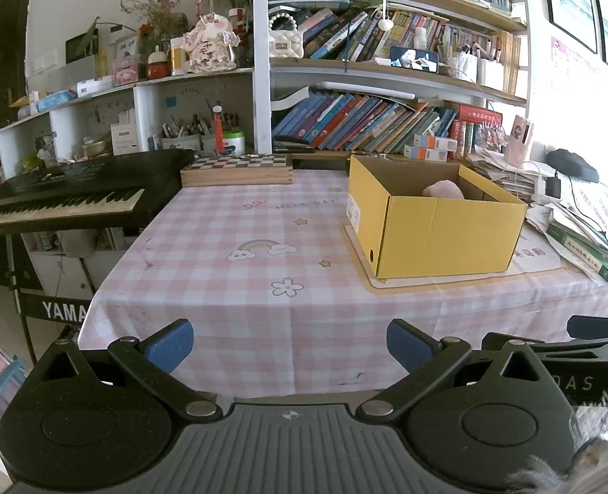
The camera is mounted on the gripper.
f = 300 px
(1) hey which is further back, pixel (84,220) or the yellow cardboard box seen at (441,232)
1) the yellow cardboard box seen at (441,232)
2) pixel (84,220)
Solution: 2
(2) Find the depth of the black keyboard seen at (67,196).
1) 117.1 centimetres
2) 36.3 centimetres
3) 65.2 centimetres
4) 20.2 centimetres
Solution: 3
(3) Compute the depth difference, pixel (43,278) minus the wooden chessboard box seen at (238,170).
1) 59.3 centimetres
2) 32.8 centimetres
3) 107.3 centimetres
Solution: 2
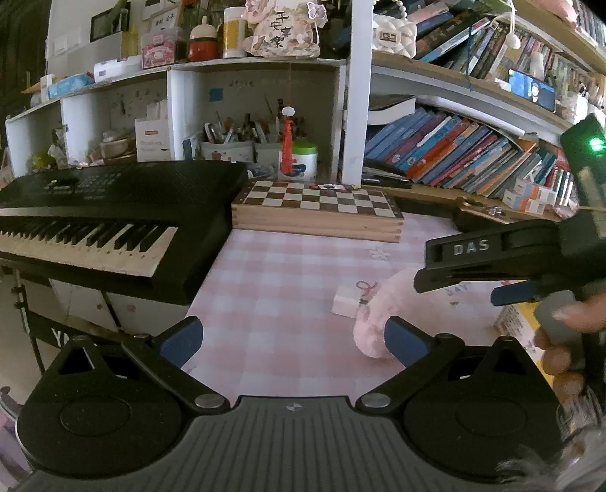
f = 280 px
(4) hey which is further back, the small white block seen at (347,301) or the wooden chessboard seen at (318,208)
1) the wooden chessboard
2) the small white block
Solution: 1
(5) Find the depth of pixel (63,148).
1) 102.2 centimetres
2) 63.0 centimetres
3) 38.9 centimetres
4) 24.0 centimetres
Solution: 2
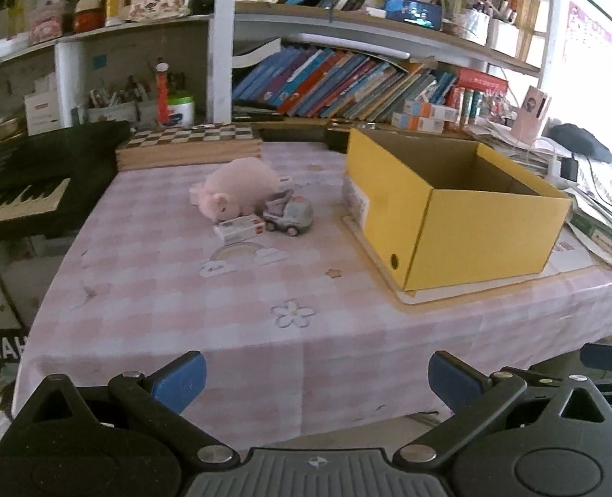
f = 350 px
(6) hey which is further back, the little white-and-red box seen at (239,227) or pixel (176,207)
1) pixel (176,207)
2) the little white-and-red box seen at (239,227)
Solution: 1
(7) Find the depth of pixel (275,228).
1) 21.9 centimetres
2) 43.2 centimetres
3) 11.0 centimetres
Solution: 2
